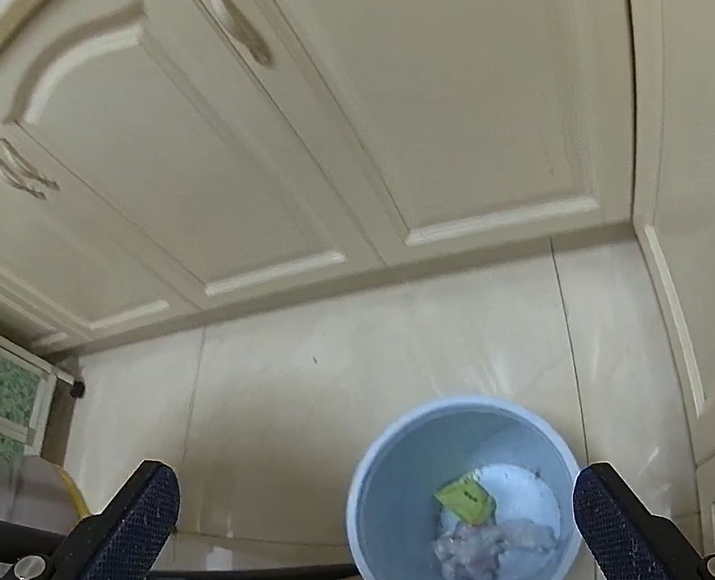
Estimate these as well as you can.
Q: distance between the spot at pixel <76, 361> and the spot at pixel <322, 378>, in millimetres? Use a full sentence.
The Euclidean distance from the spot at pixel <76, 361> to the spot at pixel <322, 378> measures 846 millimetres.
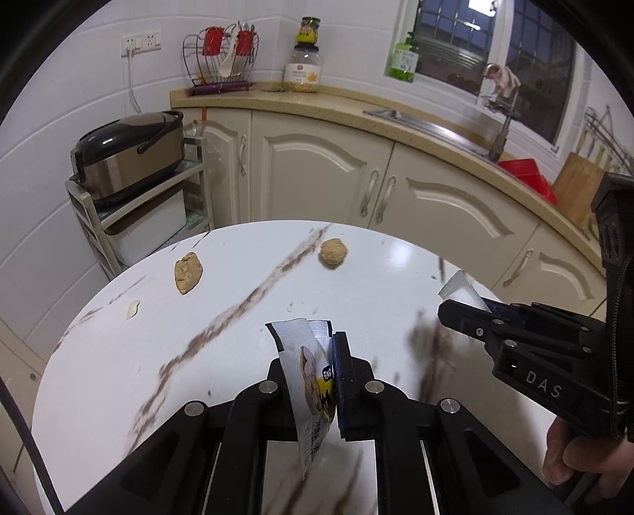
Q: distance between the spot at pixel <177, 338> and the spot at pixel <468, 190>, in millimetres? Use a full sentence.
The Euclidean distance from the spot at pixel <177, 338> to the spot at pixel <468, 190> measures 572 millimetres.
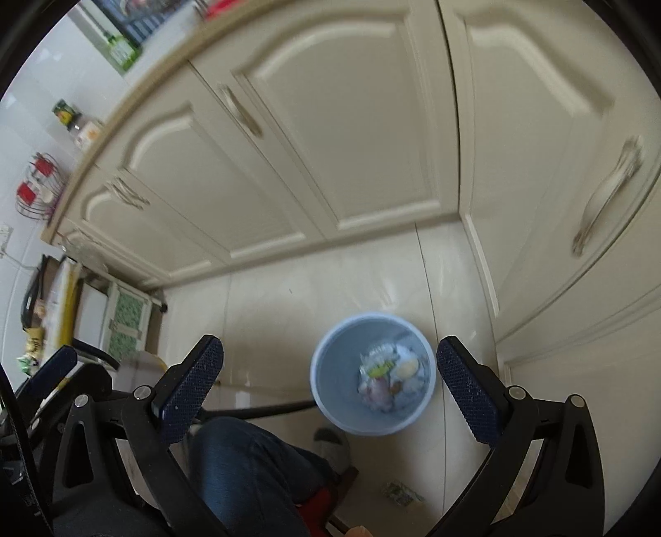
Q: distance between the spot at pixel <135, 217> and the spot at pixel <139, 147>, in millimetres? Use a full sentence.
The Euclidean distance from the spot at pixel <135, 217> to the spot at pixel <139, 147> measures 299 millimetres.
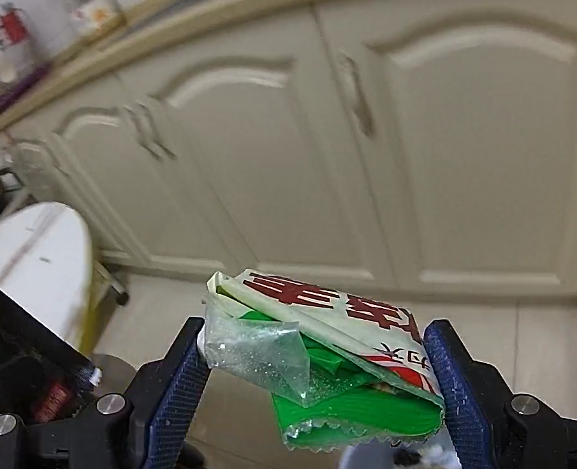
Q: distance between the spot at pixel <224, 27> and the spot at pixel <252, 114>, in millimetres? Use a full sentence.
The Euclidean distance from the spot at pixel <224, 27> to the spot at pixel <252, 114> measures 159 millimetres.
